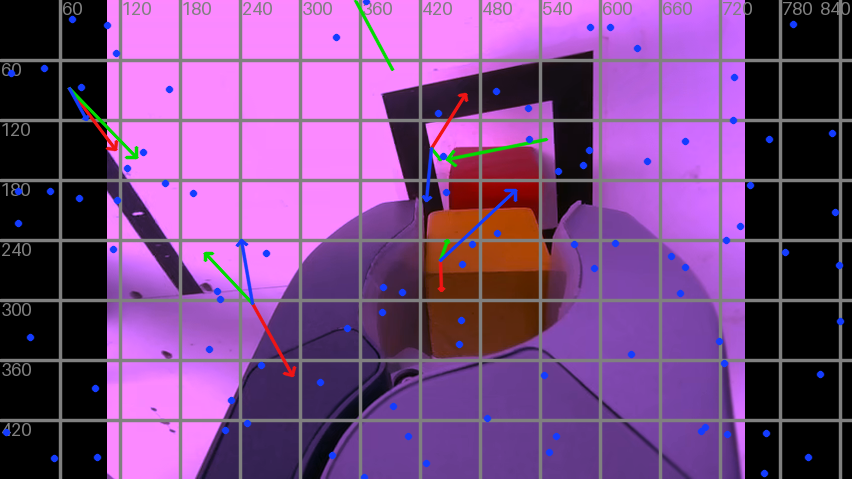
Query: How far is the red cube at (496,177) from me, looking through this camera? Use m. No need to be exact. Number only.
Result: 0.17
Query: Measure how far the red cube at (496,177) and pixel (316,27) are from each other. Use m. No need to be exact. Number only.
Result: 0.11
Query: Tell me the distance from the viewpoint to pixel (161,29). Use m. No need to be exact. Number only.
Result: 0.19
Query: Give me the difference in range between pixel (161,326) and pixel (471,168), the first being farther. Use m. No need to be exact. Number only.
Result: 0.14
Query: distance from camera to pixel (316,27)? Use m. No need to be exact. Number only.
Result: 0.18
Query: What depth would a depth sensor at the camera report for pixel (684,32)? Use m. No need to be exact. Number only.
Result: 0.16
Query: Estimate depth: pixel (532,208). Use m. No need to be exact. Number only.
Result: 0.17
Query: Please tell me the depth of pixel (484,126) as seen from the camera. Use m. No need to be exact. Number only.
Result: 0.19
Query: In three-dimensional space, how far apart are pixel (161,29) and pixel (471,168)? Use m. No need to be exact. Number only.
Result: 0.16
